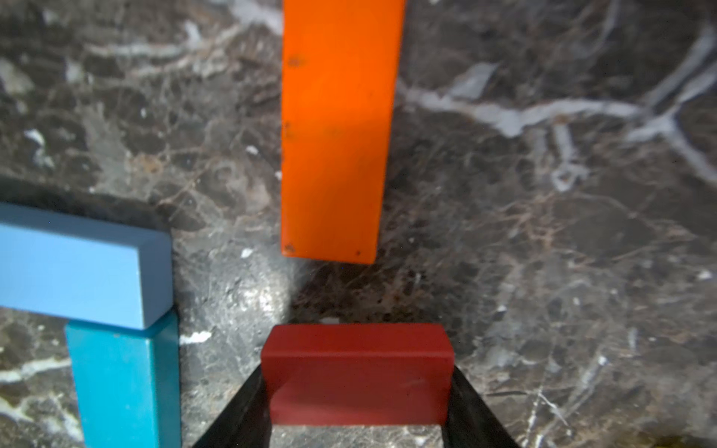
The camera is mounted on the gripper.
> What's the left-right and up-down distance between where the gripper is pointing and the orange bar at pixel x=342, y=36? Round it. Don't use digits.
Zero centimetres to the left, ten centimetres up
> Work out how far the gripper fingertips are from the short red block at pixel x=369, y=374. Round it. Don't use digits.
Two centimetres
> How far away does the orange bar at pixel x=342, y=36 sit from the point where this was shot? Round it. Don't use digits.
Six centimetres
